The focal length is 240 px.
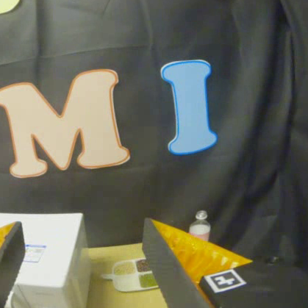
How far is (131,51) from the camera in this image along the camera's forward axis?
585 mm

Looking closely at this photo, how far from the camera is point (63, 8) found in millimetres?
515

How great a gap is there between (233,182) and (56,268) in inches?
23.61

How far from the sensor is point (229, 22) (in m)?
0.625

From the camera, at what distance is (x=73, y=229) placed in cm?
44.3

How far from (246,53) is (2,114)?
77.5 centimetres

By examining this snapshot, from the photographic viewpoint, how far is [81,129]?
0.607 metres

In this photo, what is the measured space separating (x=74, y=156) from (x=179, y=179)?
0.314m

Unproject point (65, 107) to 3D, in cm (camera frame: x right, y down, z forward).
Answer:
(-23.2, -14.0, 58.4)

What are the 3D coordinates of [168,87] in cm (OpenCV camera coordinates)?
(4.7, -20.3, 63.1)

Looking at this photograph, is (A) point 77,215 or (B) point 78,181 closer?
(A) point 77,215

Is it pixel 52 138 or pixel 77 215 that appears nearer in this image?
pixel 77 215

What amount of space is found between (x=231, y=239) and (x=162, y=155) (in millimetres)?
491

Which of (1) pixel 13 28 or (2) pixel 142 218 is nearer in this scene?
(1) pixel 13 28

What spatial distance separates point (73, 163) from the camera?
0.626 m

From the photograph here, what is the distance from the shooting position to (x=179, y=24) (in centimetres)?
59.4

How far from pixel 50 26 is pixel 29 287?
699 mm

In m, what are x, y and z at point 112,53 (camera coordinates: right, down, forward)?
(-0.098, -0.306, 0.576)

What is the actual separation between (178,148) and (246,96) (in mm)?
283

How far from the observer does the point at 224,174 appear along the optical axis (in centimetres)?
72.8

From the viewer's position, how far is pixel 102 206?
0.677m
